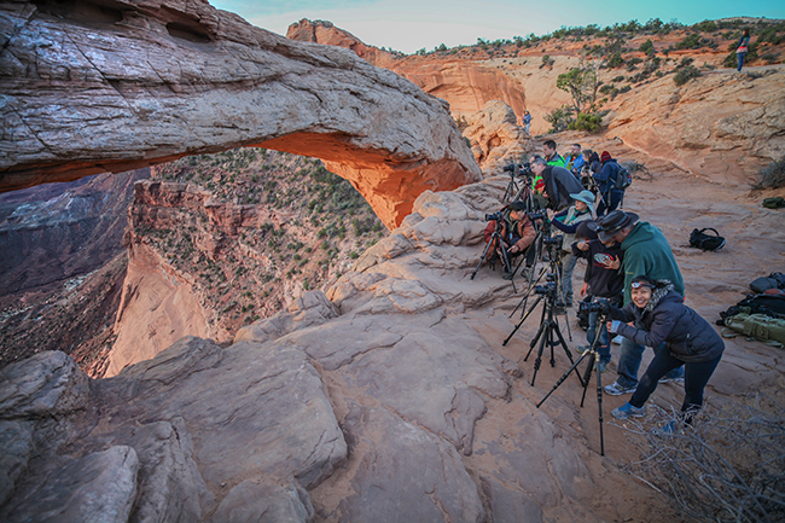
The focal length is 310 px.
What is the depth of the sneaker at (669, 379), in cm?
402.7
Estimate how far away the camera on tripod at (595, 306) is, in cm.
319.1
